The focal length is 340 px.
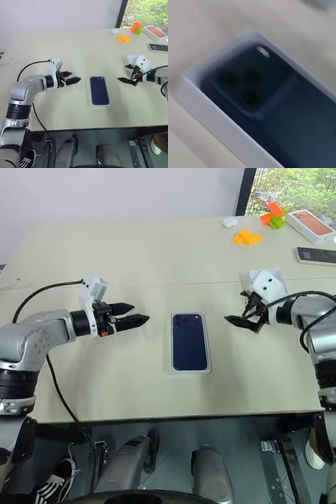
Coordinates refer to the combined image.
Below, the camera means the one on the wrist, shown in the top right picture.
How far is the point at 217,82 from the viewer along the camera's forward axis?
0.719ft

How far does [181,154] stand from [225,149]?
3.0cm

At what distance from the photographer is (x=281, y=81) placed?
247mm

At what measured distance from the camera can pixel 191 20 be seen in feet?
0.87

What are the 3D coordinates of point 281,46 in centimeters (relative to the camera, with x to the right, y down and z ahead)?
(2.5, -3.2, 30.3)

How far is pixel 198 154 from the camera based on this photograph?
0.19 m

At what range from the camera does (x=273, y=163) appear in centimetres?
20.0

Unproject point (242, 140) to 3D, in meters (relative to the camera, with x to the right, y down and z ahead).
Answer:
(-0.006, 0.034, 0.203)

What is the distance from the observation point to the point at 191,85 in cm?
21.0

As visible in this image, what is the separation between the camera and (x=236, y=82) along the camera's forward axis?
0.742 feet

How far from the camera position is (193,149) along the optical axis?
0.638ft

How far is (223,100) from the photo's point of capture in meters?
0.21

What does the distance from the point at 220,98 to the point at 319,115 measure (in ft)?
0.24

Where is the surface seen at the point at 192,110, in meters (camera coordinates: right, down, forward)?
(-0.037, 0.016, 0.210)

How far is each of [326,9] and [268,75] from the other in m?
0.17

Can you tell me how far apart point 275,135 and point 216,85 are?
1.91 inches

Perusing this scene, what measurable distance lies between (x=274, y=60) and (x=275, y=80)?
21 mm

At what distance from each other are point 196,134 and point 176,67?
0.171 feet
